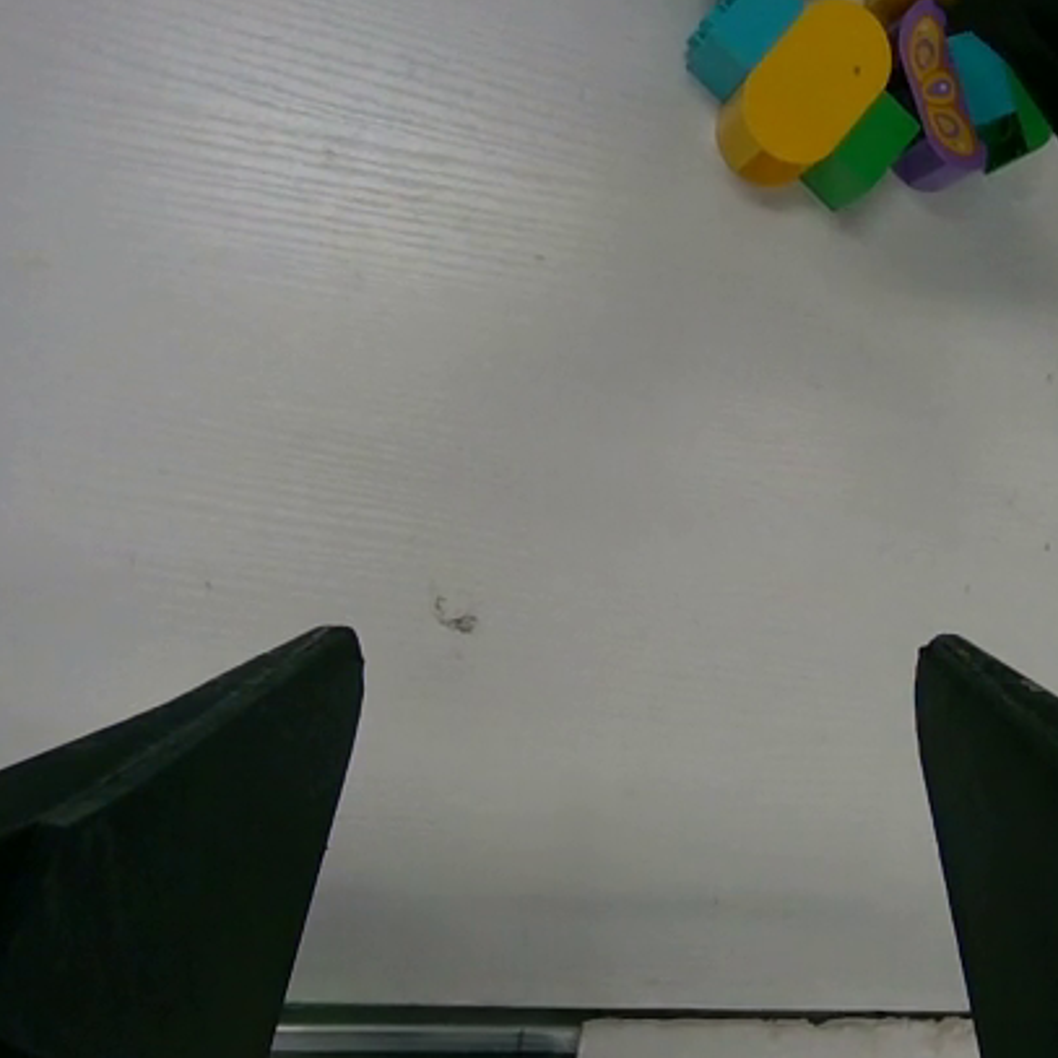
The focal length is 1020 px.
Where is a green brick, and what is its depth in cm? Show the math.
Location: (877, 141)
Endpoints: (821, 200), (905, 112)
Apparent span = √((905 − 821)² + (200 − 112)²) = 122 px
Actual span ≈ 4.1 cm
Distance from the camera = focal length × actual span / apparent span = 1020 × 4.1 / 122 = 34.3 cm
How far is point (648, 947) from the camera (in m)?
0.377
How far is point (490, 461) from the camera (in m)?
0.353
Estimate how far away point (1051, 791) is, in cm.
9.5
